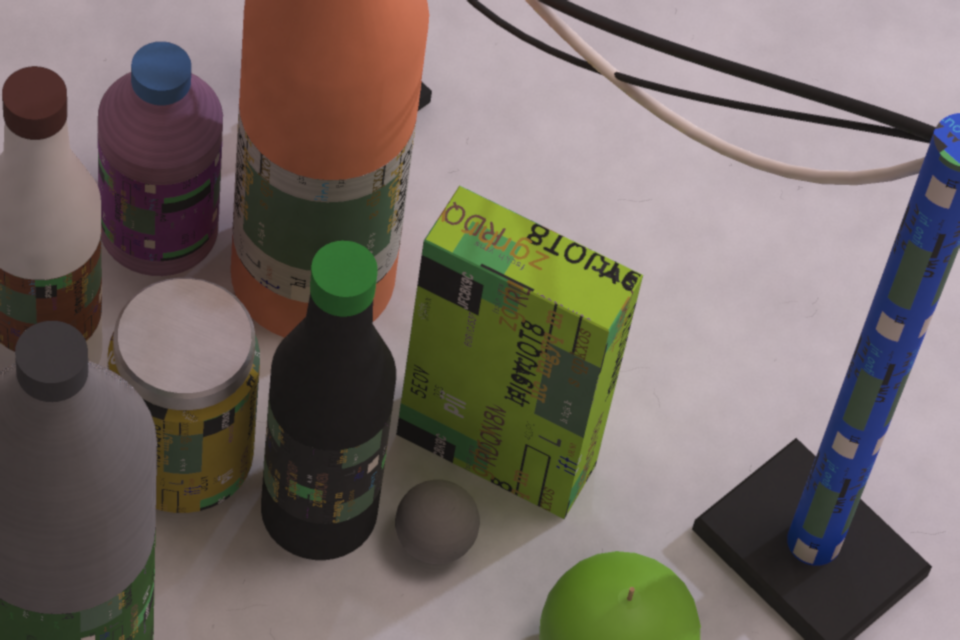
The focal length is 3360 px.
Quick one: depth of the jar near (192,386), in feet? Digits only.
5.3
How far is point (592,82) from me, looking through this camera, in feet? Digits only.
6.1
Pick the nearer of the bottle near (74,495) and point (810,503).
bottle near (74,495)
Could you estimate how far the ball near (437,521) is from the camera, in feet? Digits only.
5.5
Depth to point (324,114), please. In feet, please. Digits only.
5.2
Please tell me the depth of point (416,280) as seen from the camera. In feet, please. Digits only.
5.9
